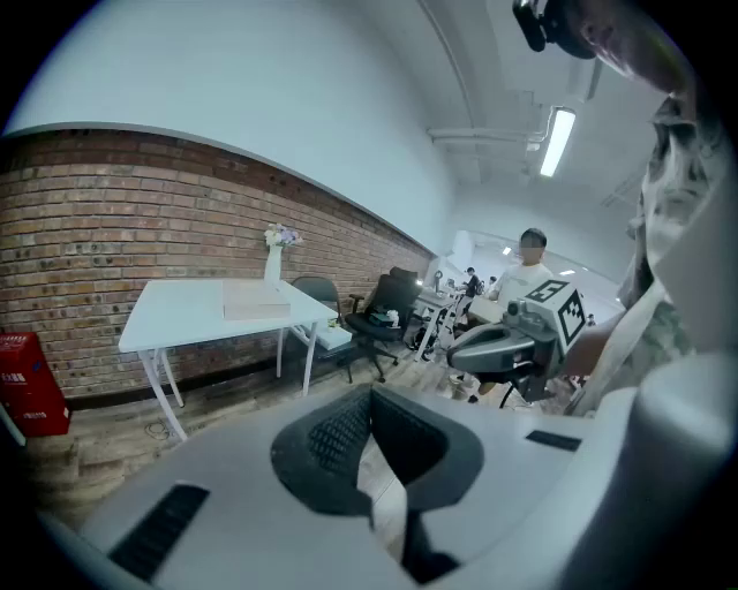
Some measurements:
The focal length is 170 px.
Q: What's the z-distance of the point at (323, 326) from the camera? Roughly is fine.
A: Approximately 125 centimeters.
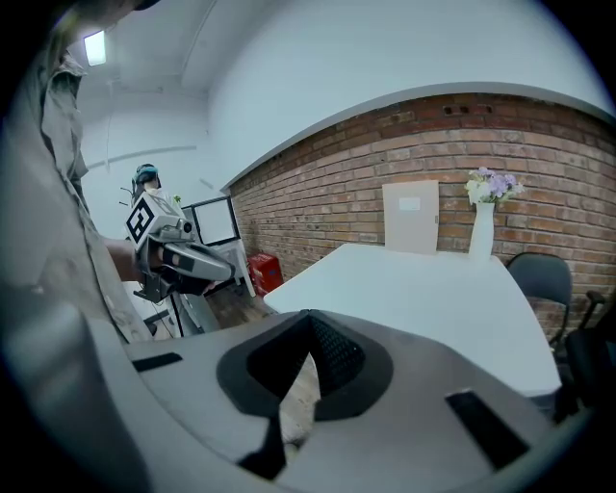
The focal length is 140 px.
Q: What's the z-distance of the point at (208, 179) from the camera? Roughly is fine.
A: Approximately 181 centimeters.
